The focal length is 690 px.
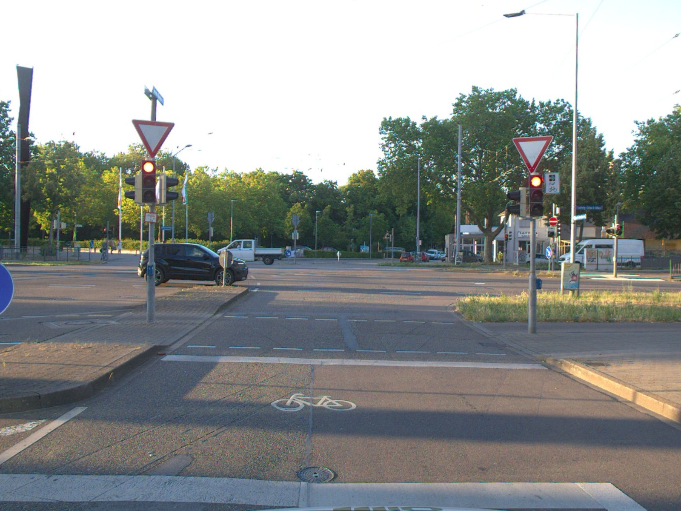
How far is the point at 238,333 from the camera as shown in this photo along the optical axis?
1305 cm

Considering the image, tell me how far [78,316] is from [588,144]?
172 feet

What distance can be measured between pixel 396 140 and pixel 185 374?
194 feet

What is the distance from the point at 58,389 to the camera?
699 centimetres

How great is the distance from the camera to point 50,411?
262 inches

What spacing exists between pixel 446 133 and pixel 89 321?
57.5 meters

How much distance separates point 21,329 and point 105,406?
7497 millimetres

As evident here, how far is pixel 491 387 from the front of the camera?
830 centimetres

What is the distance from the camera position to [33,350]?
31.1ft

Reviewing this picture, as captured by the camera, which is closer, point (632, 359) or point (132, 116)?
point (632, 359)

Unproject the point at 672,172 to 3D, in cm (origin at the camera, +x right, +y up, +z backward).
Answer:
(2894, 690, -5946)

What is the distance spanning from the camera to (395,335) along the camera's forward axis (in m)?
13.4

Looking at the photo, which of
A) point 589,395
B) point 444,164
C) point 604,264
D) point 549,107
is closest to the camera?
point 589,395

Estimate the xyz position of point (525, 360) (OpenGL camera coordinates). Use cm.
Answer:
(289, -156, -1071)

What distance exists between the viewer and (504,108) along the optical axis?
64.1 metres

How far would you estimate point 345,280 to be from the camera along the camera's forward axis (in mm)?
31090

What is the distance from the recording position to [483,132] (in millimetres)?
69498

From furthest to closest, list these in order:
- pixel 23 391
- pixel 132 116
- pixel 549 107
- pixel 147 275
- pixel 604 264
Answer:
pixel 549 107, pixel 604 264, pixel 147 275, pixel 132 116, pixel 23 391

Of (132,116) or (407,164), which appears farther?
(407,164)

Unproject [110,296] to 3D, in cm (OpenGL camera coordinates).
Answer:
(-716, -120, -2146)

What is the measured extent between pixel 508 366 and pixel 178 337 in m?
5.66

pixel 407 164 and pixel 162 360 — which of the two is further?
pixel 407 164

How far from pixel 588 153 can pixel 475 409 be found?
5632 centimetres
